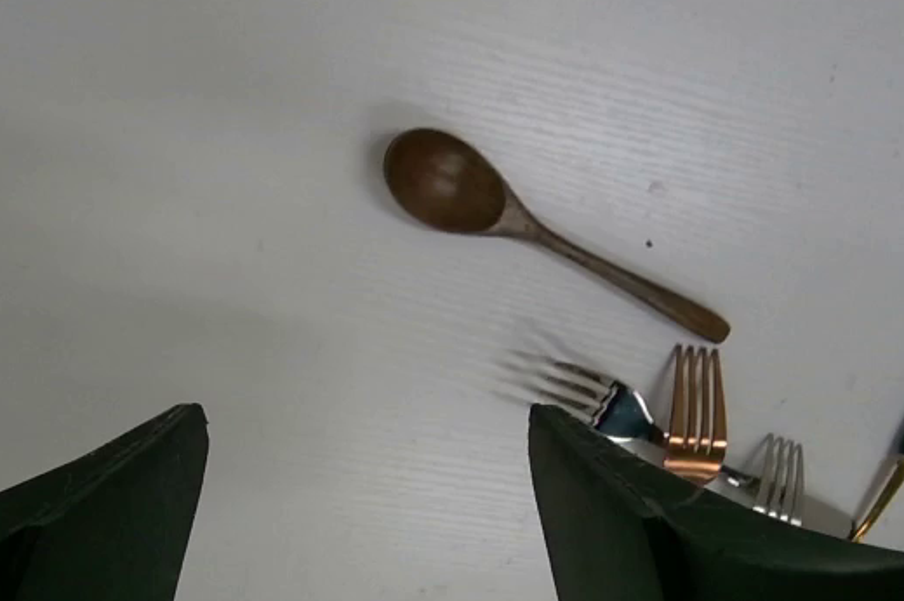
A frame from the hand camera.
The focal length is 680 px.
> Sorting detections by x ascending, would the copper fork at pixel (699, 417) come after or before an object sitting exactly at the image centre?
After.
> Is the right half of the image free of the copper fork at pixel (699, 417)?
No.
